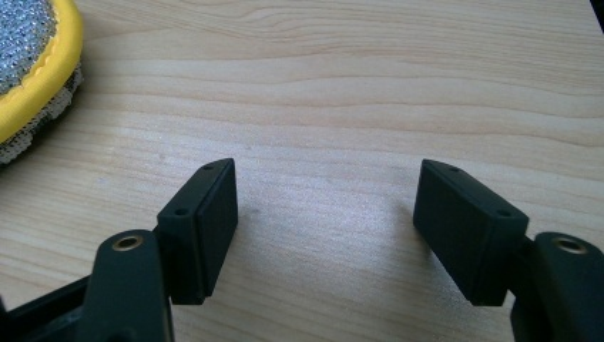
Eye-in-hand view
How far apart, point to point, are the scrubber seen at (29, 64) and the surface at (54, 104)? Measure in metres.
0.015 metres
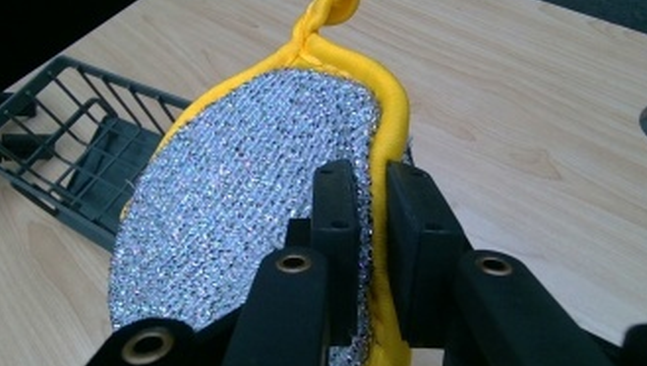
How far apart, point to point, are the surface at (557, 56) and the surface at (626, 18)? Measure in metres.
1.181 metres
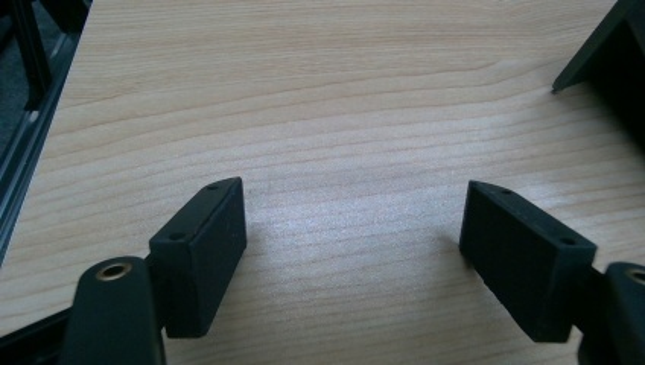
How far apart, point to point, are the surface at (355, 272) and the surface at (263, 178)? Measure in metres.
0.047 metres
